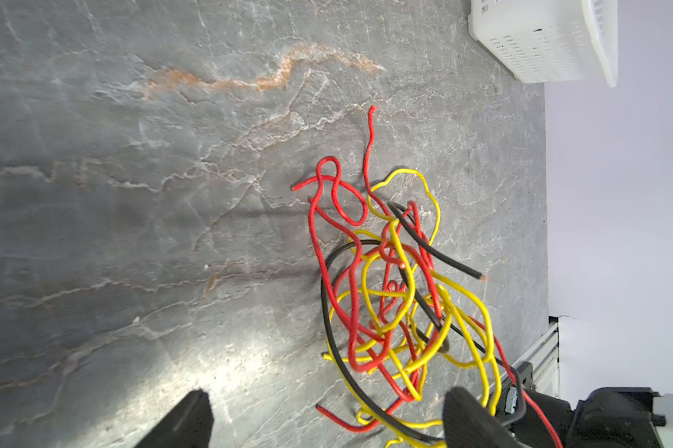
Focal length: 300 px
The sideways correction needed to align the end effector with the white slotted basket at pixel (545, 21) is 21 centimetres to the right.
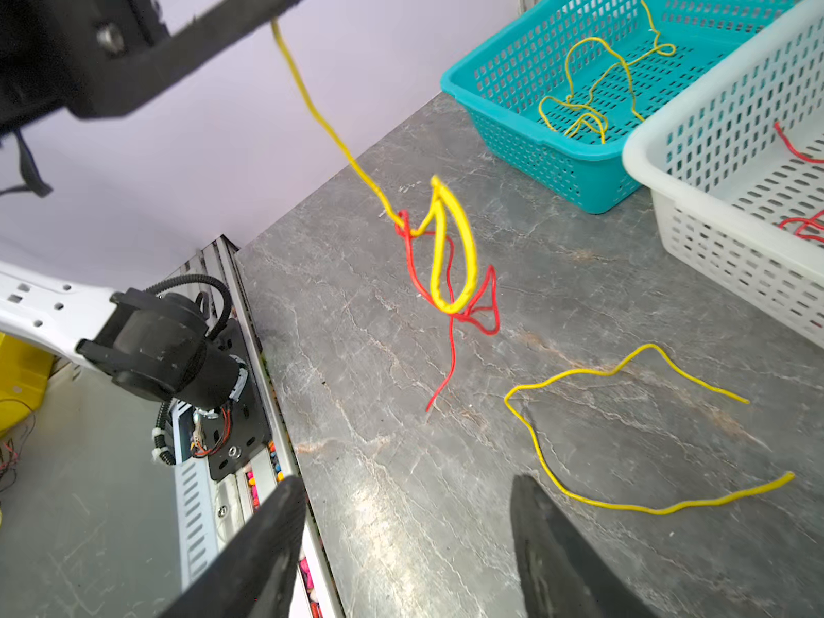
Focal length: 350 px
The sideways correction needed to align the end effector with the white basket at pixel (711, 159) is 26 centimetres to the right.
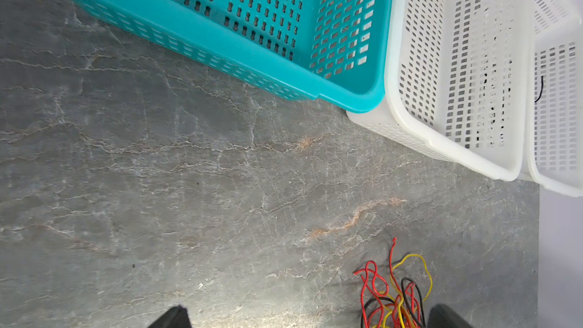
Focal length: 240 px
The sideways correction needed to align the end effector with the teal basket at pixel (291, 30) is 1 centimetre to the left.
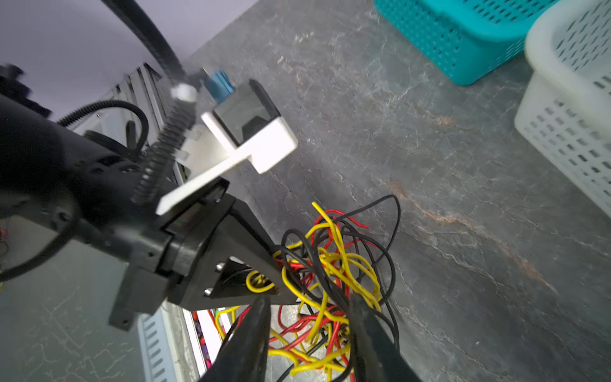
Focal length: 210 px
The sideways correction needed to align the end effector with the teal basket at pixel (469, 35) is 14 centimetres to the right.
